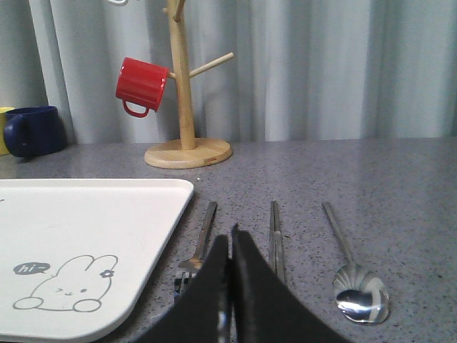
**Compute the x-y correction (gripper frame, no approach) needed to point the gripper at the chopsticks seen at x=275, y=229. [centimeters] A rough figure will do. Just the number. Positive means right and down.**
(4, 11)

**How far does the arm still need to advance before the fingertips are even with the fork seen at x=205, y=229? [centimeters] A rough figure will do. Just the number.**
21

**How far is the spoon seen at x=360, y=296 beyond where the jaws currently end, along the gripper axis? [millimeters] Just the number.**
101

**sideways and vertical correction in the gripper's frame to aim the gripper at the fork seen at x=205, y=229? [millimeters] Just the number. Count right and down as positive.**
(-26, 117)

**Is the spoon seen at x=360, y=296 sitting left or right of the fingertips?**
right

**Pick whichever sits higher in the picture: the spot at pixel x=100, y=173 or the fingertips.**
the spot at pixel x=100, y=173

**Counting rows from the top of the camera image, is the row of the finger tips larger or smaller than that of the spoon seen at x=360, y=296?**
smaller

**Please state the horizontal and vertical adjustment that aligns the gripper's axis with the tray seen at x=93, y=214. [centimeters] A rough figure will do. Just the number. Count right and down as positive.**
(-16, 13)

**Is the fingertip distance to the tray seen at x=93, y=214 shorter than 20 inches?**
yes

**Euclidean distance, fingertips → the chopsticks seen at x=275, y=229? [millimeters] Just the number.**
243

